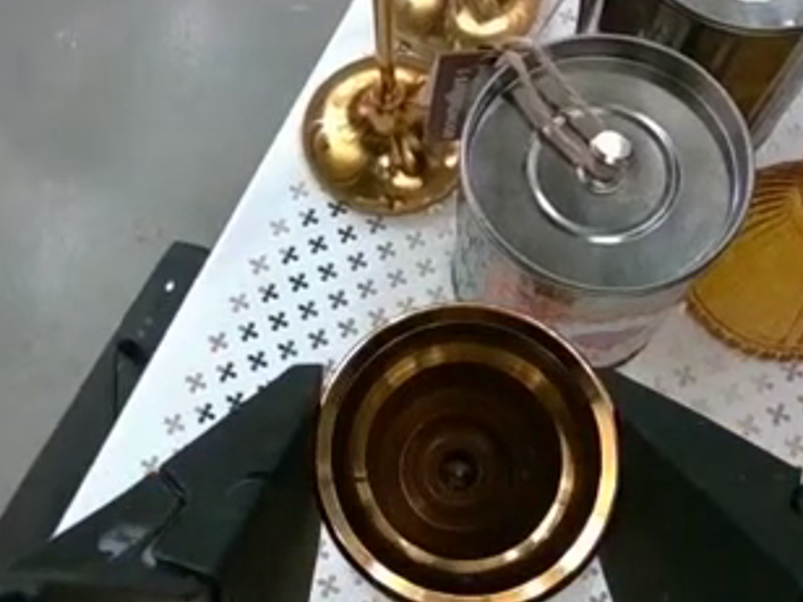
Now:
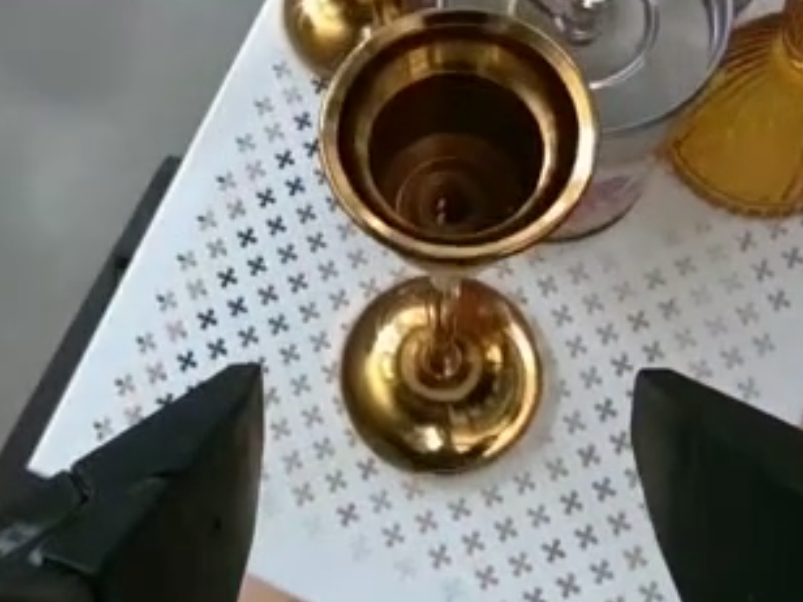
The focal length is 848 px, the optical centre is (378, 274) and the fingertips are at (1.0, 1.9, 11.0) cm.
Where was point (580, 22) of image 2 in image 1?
[601, 176]
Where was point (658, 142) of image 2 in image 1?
[676, 295]
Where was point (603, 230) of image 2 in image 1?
[618, 367]
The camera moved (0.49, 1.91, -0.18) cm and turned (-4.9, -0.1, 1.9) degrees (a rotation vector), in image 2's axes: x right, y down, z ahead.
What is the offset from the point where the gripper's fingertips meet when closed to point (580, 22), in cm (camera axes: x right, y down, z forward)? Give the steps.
Same point in image 1: (601, 176)
Lens distortion: small
Corrected for the turn = (601, 176) rotated by (4.9, 0.1, -1.9) degrees = (601, 94)
Disparity in y = 94 - 22 = 72 px
Pixels from centre = 94 - 274 = -180 px
Depth = (focal length * move down - pixels from centre * move ahead) / disparity = (848 * 1.91 - (-180) * (-0.18)) / 72 = (1619.68 - 32.4) / 72 = 1587.28 / 72 = 22.0 cm
Right of the camera = (x - centre x) * depth / focal length = (580 - 378) * 22.0 / 848 = 5.2 cm
Down from the camera = (y - centre y) * depth / focal length = (22 - 274) * 22.0 / 848 = -6.5 cm
From the fingertips = (right, down, depth) - fingertips = (5.2, -6.5, 22.0) - (1.0, 1.9, 11.0) = (4.2, -8.4, 11.0) cm
If I closed now, would that point be between the fingertips? no
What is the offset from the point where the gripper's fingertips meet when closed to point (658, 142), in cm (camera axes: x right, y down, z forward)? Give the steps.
Same point in image 1: (676, 295)
Lens distortion: small
Corrected for the turn = (676, 295) rotated by (4.9, 0.1, -1.9) degrees = (678, 212)
Disparity in y = 212 - 142 = 70 px
Pixels from centre = 212 - 274 = -62 px
Depth = (focal length * move down - pixels from centre * move ahead) / disparity = (848 * 1.91 - (-62) * (-0.18)) / 70 = (1619.68 - 11.16) / 70 = 1608.52 / 70 = 23.0 cm
Right of the camera = (x - centre x) * depth / focal length = (658 - 378) * 23.0 / 848 = 7.6 cm
Down from the camera = (y - centre y) * depth / focal length = (142 - 274) * 23.0 / 848 = -3.6 cm
From the fingertips = (right, down, depth) - fingertips = (7.6, -3.6, 23.0) - (1.0, 1.9, 11.0) = (6.6, -5.5, 12.0) cm
If I closed now, would that point be between the fingertips? no
